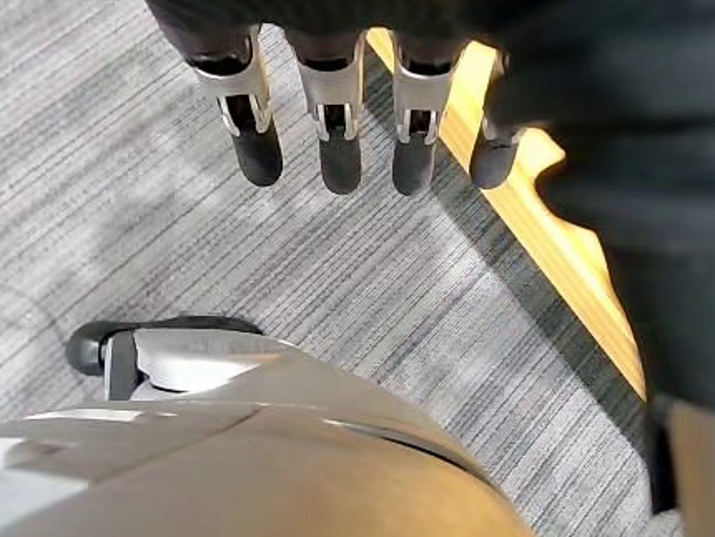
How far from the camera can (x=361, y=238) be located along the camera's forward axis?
56.9 cm

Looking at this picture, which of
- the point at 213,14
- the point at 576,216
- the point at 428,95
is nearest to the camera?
the point at 576,216

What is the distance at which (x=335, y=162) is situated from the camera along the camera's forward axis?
163 mm

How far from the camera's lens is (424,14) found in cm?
7.9

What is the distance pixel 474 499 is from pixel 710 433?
3.14 inches

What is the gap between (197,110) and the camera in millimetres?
547

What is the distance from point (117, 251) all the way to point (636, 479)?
68.5cm

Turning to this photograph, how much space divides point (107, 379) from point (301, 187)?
0.919 feet

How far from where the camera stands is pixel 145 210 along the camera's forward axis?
1.738 feet

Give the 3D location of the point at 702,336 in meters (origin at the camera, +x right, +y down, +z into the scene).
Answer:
(0.040, 0.008, 0.057)

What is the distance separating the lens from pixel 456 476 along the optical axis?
0.139 meters

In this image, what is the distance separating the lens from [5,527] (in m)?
0.092

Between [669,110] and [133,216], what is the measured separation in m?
0.549

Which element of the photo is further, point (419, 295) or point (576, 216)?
point (419, 295)

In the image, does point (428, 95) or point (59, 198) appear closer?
point (428, 95)

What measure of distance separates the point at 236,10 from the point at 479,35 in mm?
41

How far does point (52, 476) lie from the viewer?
0.106 meters

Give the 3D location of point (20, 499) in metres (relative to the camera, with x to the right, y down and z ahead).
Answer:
(-0.067, 0.046, 0.100)

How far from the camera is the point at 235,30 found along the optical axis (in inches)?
3.70

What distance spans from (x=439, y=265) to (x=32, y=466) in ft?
1.667

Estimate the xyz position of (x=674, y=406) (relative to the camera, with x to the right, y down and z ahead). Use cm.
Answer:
(4.1, 1.8, 6.3)

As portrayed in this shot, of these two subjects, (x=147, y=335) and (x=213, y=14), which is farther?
(x=147, y=335)

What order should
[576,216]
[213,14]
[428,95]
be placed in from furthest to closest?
[428,95], [213,14], [576,216]
